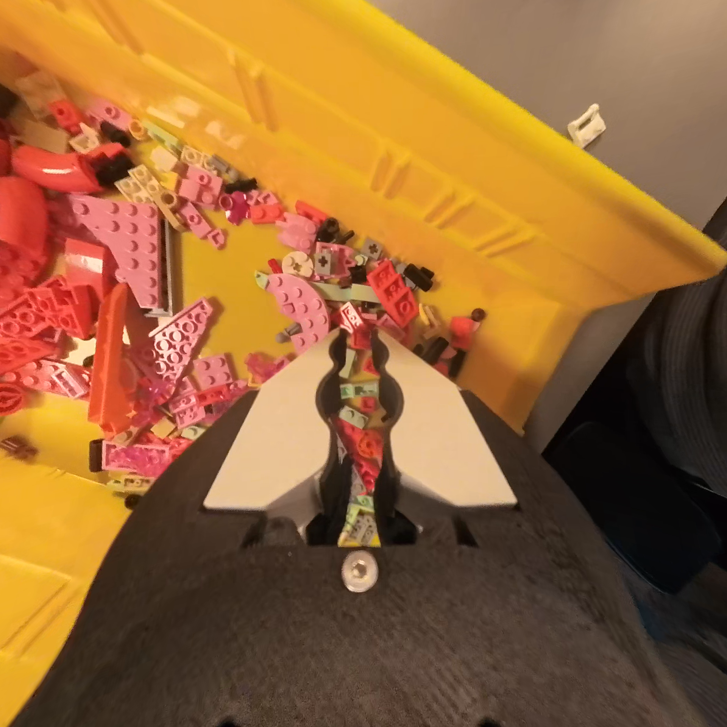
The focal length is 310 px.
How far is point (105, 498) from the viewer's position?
0.163m

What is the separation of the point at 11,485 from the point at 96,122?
0.177 metres

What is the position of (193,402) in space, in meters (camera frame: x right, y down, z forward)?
(-0.089, 0.021, 0.160)

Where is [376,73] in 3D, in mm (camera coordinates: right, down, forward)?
(3, -66, 69)

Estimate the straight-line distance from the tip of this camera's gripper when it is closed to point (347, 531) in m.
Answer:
0.123

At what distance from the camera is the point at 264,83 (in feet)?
0.286

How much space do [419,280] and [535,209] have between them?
0.075m

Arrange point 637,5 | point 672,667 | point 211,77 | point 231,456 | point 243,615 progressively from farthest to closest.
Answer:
point 672,667 > point 637,5 > point 211,77 > point 231,456 > point 243,615

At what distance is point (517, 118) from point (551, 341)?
94 millimetres

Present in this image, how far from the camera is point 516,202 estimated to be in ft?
0.290

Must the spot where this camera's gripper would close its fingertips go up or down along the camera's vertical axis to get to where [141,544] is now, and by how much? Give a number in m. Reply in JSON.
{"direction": "down", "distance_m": 0.049}

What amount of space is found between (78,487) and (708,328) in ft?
1.450

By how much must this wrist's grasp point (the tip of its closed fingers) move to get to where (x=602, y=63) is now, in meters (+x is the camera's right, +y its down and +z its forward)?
(0.128, -0.146, 0.012)

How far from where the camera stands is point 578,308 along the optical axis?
129 mm

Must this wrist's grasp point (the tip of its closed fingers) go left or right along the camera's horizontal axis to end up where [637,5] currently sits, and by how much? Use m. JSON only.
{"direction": "right", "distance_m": 0.145}

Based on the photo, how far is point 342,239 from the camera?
157 millimetres

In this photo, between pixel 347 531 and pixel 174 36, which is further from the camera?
pixel 347 531

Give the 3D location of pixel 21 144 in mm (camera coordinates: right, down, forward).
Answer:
(-156, -100, 139)

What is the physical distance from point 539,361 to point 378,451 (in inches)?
3.80

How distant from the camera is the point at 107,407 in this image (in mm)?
137

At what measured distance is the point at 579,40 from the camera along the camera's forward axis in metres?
0.161

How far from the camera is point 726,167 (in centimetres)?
18.0

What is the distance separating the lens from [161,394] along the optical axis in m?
0.158

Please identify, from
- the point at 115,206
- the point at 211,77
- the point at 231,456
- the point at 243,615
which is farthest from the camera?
the point at 115,206

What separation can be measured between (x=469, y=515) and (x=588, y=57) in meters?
0.240

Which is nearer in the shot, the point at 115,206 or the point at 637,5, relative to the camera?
the point at 115,206

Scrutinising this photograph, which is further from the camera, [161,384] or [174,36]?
[161,384]
